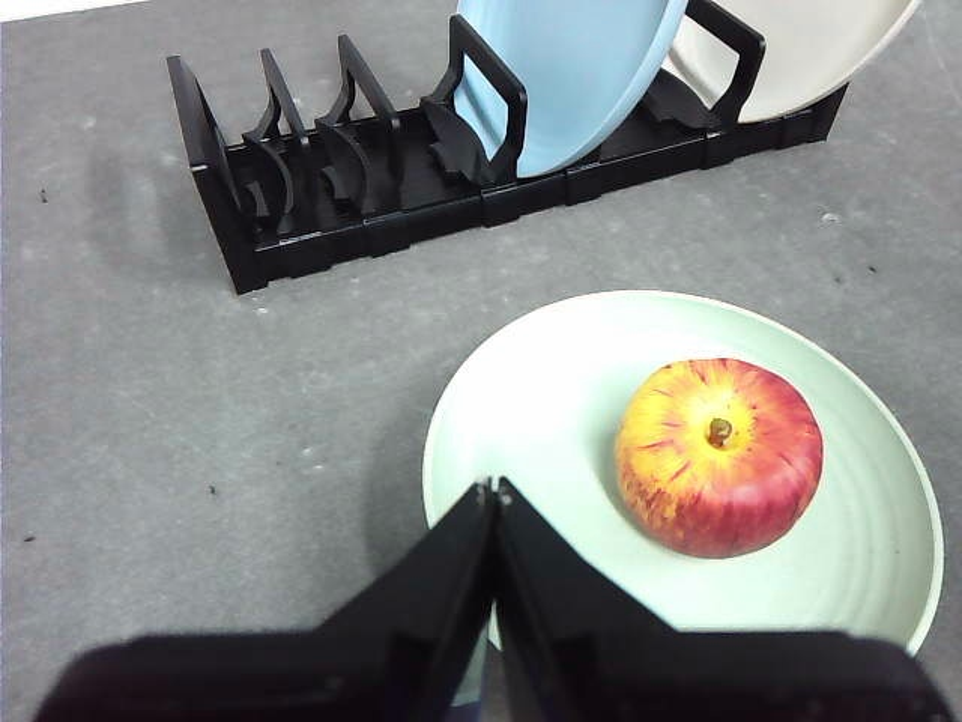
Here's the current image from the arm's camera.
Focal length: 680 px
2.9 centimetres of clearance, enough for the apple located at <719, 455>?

No.

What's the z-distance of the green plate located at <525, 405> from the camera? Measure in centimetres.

~31.5 centimetres.

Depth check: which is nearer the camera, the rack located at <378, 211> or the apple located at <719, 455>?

The apple.

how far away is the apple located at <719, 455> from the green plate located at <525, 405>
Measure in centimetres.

~9.7 centimetres.

